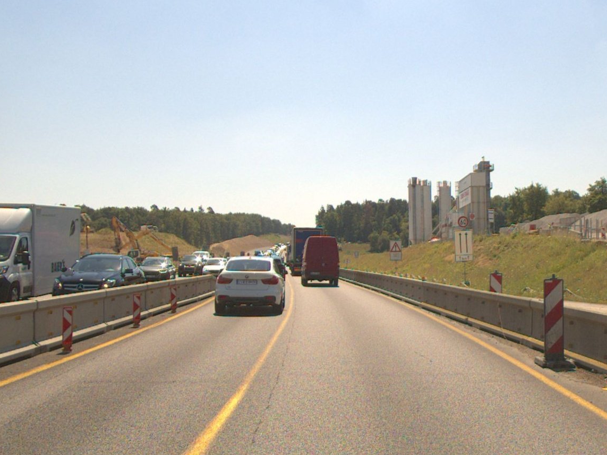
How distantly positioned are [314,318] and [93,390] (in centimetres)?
1197

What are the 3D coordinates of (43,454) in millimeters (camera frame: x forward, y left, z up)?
(6939, 2043, -1710)

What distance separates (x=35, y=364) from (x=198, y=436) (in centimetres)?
570

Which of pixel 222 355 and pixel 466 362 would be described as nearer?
pixel 466 362

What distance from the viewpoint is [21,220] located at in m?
26.4

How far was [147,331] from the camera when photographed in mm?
17990

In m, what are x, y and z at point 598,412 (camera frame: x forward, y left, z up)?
(8.29, -2.94, -1.76)

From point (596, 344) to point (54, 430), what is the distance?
737 cm

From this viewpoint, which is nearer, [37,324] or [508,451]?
[508,451]

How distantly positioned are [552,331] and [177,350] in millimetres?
6064

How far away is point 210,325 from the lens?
19.4 metres

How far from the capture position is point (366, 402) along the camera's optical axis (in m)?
9.13

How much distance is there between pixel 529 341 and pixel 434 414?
706 cm

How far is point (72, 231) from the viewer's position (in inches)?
1178

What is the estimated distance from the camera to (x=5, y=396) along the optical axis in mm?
9659

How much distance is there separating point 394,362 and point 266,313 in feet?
37.2

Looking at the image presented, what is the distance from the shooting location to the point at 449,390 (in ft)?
31.9

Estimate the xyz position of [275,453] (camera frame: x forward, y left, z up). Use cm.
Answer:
(675, 22, -170)

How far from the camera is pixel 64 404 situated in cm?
906

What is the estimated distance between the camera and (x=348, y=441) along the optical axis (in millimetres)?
7070

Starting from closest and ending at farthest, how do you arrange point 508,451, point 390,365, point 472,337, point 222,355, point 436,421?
point 508,451
point 436,421
point 390,365
point 222,355
point 472,337

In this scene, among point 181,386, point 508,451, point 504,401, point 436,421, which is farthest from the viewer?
point 181,386
